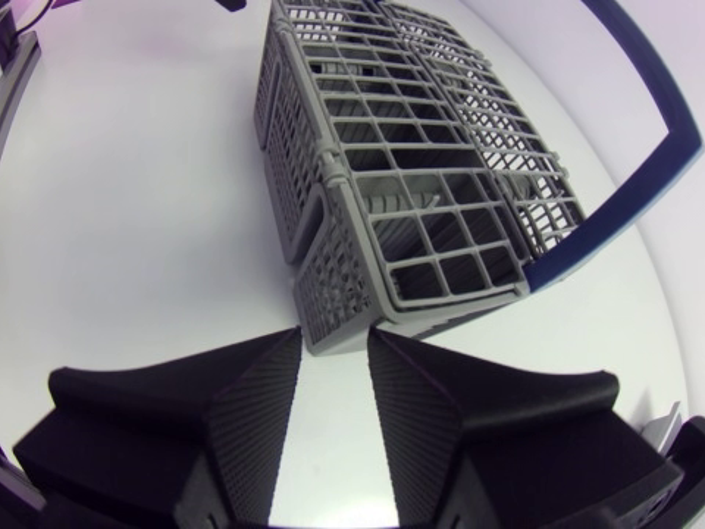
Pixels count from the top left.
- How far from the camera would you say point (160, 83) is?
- 24.6 cm
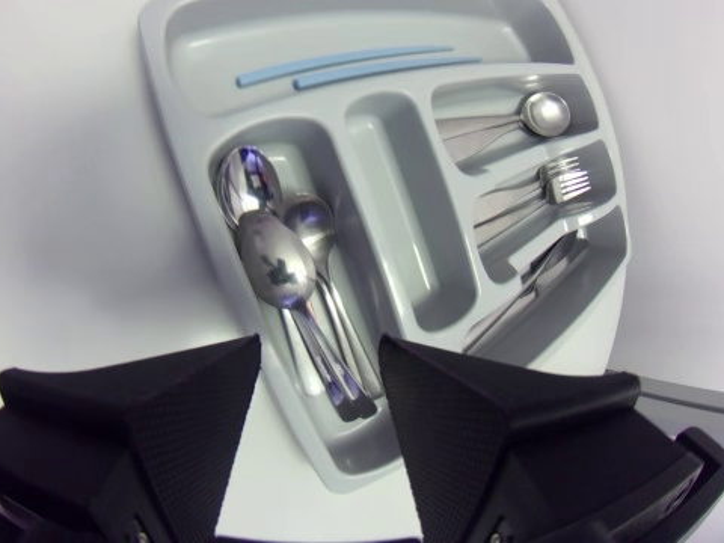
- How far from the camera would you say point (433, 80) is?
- 16.3 cm
